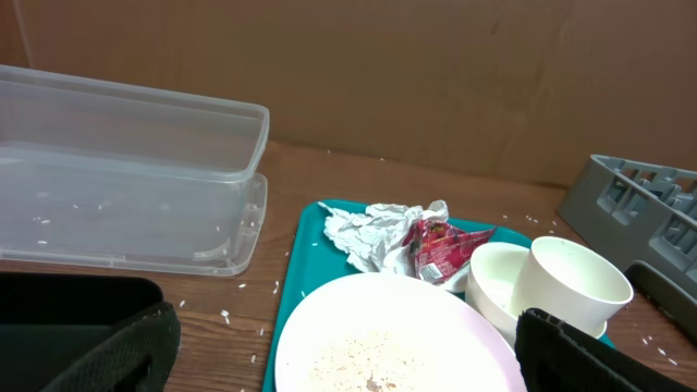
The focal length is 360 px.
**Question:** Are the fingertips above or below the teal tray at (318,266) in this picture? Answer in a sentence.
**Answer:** The fingertips appear below the teal tray at (318,266) in the picture.

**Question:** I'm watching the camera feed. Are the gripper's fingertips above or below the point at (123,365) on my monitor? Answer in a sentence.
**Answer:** The gripper's fingertips appear above the point at (123,365) in the shot.

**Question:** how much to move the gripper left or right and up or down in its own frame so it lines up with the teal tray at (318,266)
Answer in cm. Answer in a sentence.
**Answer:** The in-plane displacement from the gripper axis to the teal tray at (318,266) amounts to 3.1cm to the left and 14.4cm down.

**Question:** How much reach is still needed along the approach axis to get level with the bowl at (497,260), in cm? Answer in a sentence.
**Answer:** Along the gripper's pointing direction, the bowl at (497,260) lies ahead of the fingertips by 21.9cm.

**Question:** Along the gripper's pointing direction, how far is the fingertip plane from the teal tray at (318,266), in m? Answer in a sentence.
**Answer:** The approach depth from the fingertips to the teal tray at (318,266) is about 0.215m.

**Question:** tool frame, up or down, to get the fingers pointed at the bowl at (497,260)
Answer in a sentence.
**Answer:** To aim directly at the bowl at (497,260), the end effector must shift, in its own frame, down.

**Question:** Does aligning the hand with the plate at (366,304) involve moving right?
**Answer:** Yes

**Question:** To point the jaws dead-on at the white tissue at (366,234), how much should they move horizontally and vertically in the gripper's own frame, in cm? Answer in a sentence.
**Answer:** Aligning the claw with the white tissue at (366,234) in the gripper's own frame takes 1.8cm to the right and 13.8cm down.

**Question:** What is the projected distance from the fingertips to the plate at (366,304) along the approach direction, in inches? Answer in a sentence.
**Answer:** In the gripper's forward direction, the gap from the tips to the plate at (366,304) measures 6.6in.

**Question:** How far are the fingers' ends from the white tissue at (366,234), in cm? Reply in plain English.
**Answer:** Straight-line range from the fingertips to the white tissue at (366,234): 29.8cm.

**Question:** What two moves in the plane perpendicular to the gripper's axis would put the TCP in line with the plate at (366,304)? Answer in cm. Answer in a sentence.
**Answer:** In the gripper's own frame, pointing the fingers straight at the plate at (366,304) calls for a shift of 1.5cm to the right and 14.9cm down.

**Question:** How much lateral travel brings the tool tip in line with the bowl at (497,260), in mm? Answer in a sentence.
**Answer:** Measured sideways from the fingers, the position of the bowl at (497,260) is 148mm to the right.

